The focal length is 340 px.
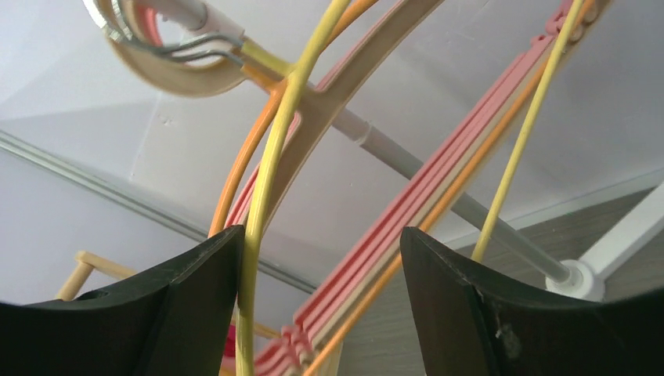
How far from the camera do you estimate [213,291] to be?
109mm

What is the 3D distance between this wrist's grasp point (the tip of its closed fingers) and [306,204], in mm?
555

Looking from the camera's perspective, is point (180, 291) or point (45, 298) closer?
point (180, 291)

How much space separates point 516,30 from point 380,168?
0.273 metres

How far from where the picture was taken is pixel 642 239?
39.9cm

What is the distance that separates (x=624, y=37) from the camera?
33.8 centimetres

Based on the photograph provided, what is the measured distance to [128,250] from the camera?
32.21 inches

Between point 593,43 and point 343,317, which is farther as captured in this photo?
point 593,43

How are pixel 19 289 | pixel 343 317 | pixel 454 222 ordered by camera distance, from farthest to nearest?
pixel 19 289 > pixel 454 222 > pixel 343 317

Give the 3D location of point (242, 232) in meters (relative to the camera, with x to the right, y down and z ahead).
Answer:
(-0.036, 0.017, 0.141)

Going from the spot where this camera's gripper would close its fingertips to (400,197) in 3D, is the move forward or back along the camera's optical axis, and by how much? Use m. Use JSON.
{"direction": "forward", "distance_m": 0.103}

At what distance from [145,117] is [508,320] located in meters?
0.670

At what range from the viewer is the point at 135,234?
2.750ft

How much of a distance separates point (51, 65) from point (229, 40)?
57.3 cm

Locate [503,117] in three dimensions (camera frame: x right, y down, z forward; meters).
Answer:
(0.119, -0.051, 0.227)

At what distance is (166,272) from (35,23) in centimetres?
62.4

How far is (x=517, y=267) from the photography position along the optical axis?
525 mm

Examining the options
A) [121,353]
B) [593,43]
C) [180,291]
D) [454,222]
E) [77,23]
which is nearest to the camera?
[121,353]

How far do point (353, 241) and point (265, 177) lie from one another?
2.142 feet

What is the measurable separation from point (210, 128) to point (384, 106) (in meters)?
0.307

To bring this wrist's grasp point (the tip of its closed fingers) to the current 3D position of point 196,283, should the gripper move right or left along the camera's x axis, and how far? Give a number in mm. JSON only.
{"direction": "left", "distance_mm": 34}

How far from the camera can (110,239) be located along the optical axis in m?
0.807

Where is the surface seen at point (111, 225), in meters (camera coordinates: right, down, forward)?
(-0.525, 0.082, 0.815)

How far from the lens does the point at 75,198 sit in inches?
31.24

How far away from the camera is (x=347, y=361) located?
2.438 ft

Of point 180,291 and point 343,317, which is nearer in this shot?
point 180,291

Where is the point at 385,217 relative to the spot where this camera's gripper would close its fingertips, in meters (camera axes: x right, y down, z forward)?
(0.045, 0.000, 0.100)
